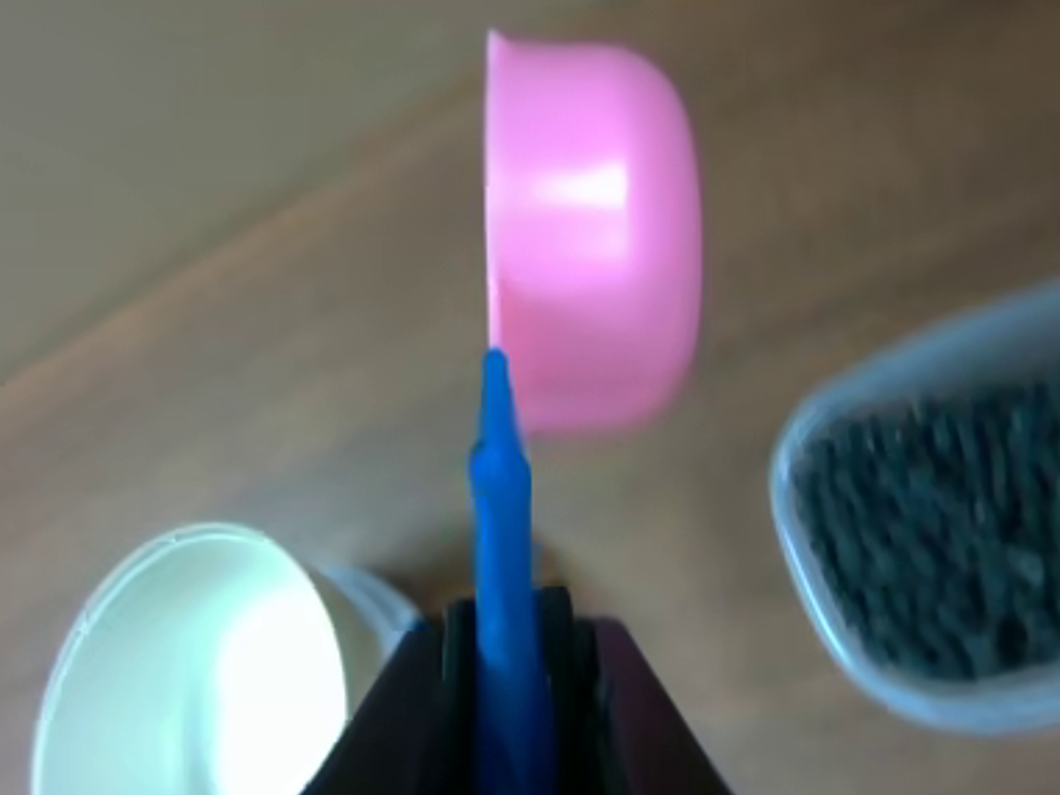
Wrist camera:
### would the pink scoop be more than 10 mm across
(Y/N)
Y.

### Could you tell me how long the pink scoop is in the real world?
62 mm.

